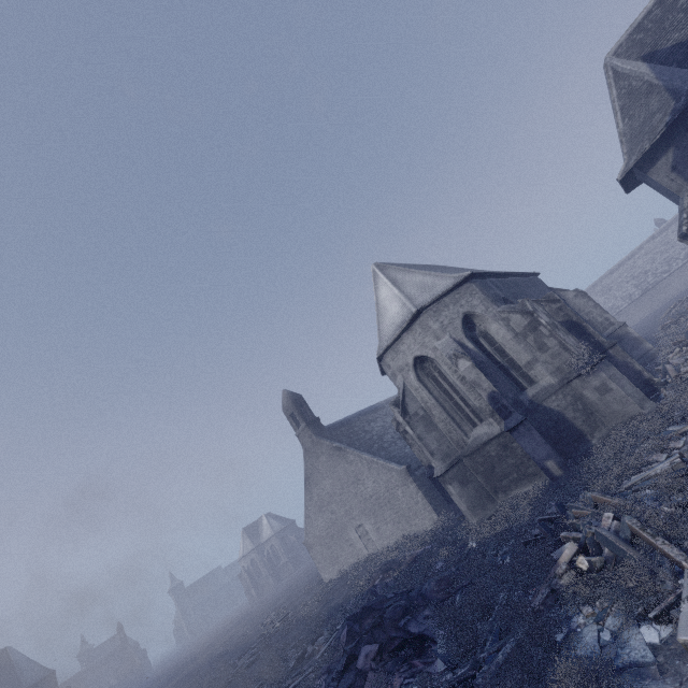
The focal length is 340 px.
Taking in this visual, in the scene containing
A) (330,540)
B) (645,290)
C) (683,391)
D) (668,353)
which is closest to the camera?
(683,391)

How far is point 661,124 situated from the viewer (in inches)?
484

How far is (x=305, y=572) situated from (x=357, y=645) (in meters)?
46.0

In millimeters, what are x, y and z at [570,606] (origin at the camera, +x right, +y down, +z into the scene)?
(3495, 4059, 5312)

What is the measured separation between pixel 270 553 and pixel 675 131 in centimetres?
7653

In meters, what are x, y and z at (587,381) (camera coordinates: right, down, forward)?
(8.18, 1.25, 11.55)

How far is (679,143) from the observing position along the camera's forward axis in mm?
12523

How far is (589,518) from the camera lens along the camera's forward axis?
7.03 meters

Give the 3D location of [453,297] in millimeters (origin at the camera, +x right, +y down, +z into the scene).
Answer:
(4408, -1889, 13898)

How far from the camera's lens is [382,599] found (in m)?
10.6

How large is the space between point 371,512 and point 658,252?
2396 inches

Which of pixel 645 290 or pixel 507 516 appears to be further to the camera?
pixel 645 290

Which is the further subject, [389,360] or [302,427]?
[302,427]

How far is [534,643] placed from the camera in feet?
17.0

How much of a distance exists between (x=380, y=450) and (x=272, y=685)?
1266 centimetres

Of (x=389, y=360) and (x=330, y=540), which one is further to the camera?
(x=330, y=540)

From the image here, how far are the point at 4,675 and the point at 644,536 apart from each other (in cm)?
5571

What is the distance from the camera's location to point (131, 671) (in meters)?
71.4

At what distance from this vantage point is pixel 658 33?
13109 millimetres

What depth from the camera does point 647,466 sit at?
7.97m

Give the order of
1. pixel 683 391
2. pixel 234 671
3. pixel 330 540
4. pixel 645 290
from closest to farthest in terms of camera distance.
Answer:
pixel 683 391
pixel 234 671
pixel 330 540
pixel 645 290

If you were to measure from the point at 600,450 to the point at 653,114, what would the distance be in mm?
12637

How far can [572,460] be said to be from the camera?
11.2m
